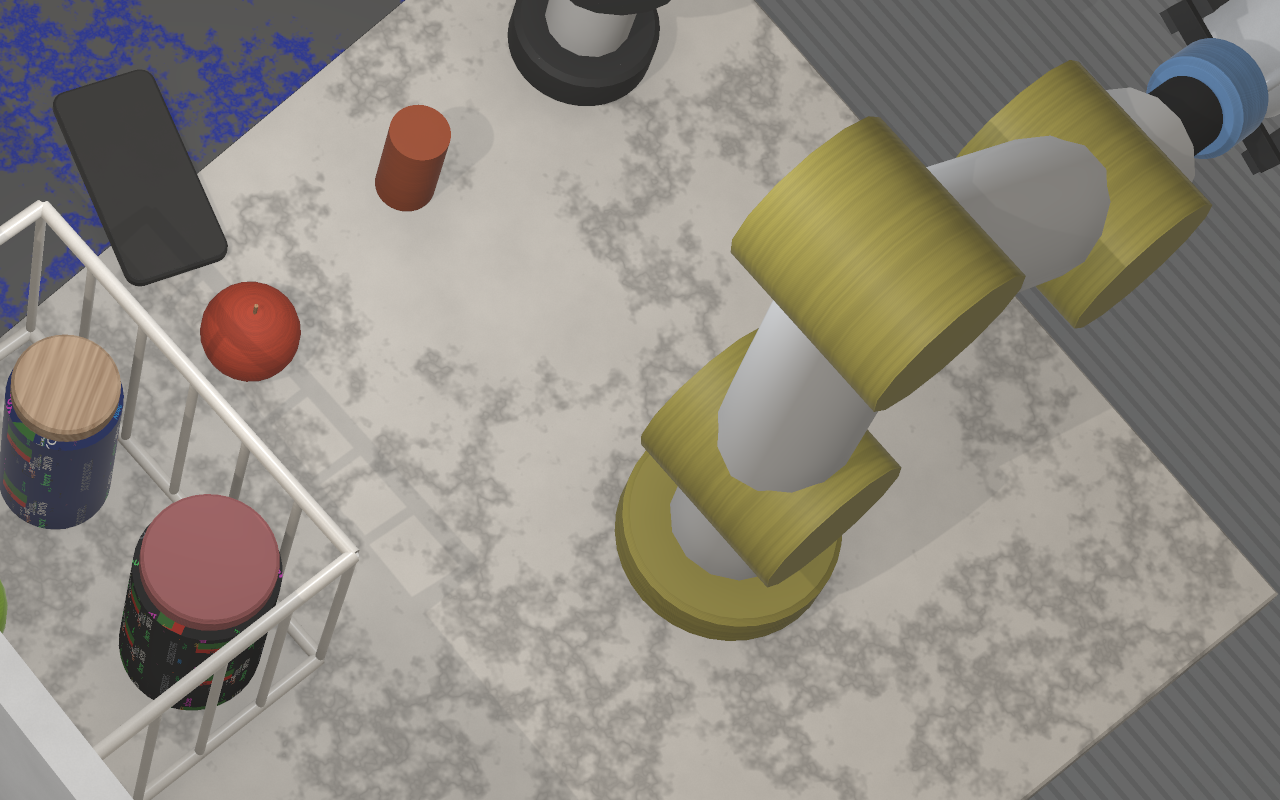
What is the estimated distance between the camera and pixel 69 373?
2.17 meters

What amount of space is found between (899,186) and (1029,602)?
517 mm

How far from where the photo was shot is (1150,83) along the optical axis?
231.2 cm

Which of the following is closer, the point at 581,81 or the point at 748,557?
the point at 748,557

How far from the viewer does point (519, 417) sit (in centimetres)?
238.6

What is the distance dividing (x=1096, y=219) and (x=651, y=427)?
0.981ft

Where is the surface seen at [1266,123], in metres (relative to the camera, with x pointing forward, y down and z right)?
(3.566, -0.265, 0.600)

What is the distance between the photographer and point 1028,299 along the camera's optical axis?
344.1cm

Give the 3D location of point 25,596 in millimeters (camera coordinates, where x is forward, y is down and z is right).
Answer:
(2276, 120, -376)

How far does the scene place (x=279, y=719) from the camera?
2.28 metres

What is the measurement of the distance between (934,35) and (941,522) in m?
1.20

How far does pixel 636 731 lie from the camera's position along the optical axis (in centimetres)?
231.6

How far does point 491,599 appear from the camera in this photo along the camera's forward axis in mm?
2333

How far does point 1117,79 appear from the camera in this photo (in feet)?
11.66

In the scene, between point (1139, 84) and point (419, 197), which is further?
point (1139, 84)

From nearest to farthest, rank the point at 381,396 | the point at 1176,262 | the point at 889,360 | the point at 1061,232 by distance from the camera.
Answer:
the point at 889,360 < the point at 1061,232 < the point at 381,396 < the point at 1176,262

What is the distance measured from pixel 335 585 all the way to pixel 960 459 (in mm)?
423
